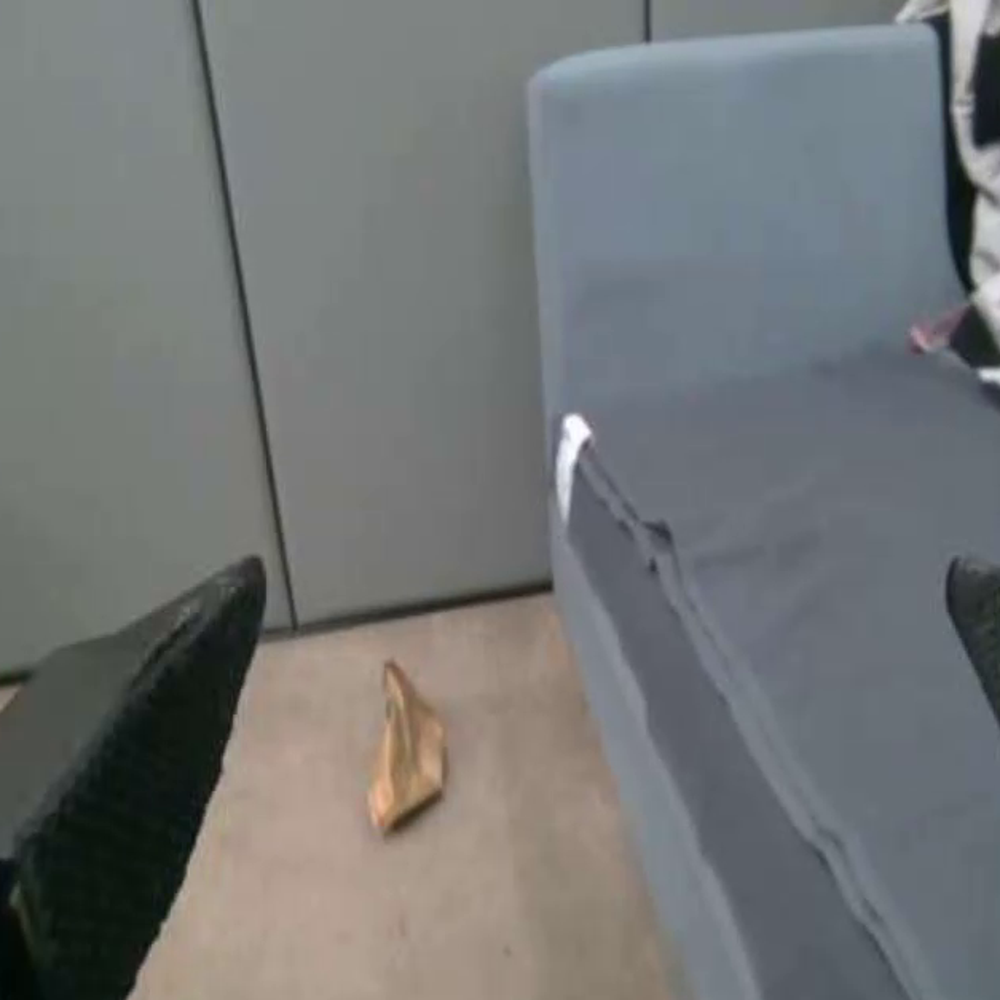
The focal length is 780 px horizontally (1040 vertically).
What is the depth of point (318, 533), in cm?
114.1
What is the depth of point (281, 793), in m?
0.901
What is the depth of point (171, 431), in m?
1.053
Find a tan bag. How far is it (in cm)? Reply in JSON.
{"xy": [409, 748], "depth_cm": 90.9}
